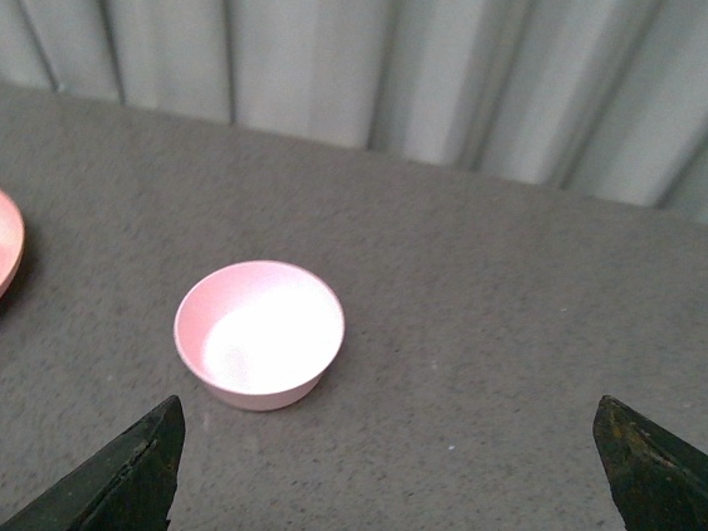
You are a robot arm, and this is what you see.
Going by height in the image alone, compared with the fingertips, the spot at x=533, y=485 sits lower.
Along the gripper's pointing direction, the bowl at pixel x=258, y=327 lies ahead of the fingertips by 27cm.
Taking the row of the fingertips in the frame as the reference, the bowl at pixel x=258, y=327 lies above it.
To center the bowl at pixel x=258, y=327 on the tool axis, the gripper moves 8cm left and 16cm down.
